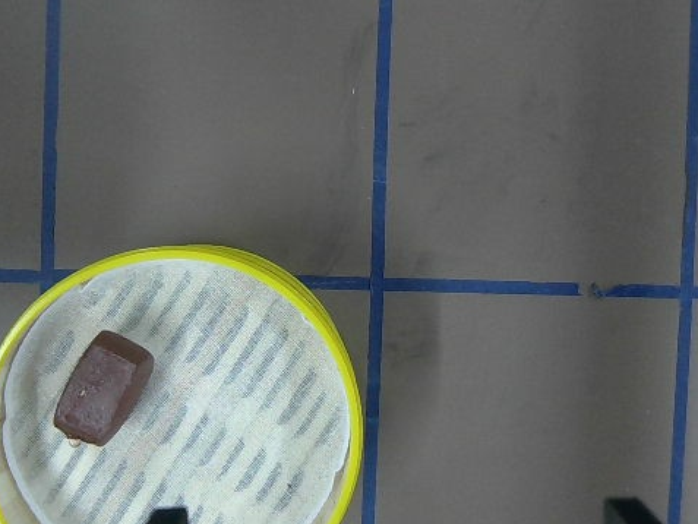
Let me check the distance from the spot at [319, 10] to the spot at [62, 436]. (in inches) 13.6 inches
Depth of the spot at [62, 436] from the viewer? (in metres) 0.420 metres
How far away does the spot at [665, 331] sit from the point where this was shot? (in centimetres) 52.1 centimetres
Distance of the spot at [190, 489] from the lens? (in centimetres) 43.1 centimetres
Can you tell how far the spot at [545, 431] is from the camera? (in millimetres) 520 millimetres
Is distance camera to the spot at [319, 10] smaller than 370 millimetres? No
